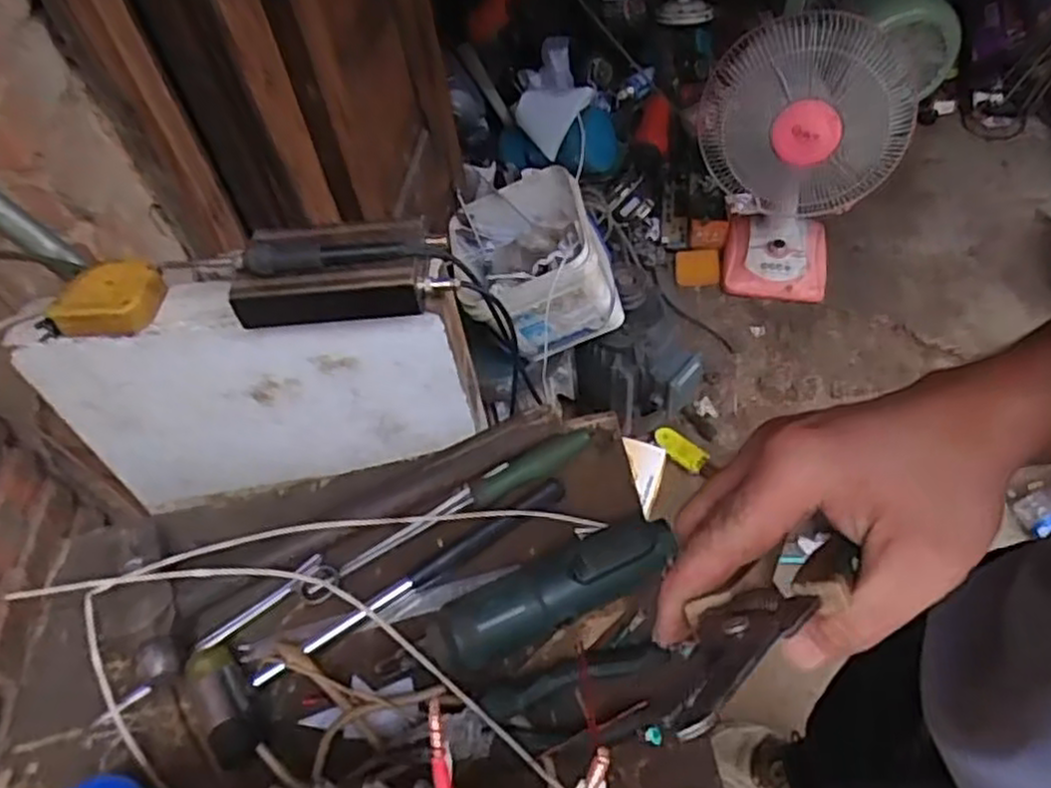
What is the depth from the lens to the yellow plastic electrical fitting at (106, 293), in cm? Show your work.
Edge pixels: (48, 306), (161, 304)
Physical size across the line of sight: about 9.3 cm
Size in pixels = sqrt((161 - 48)^2 + (306 - 304)^2) = 113 px
Focal length: about 750 px
Depth = focal length * physical size / size in pixels = 750 * 9.3 / 113 = 61.7 cm
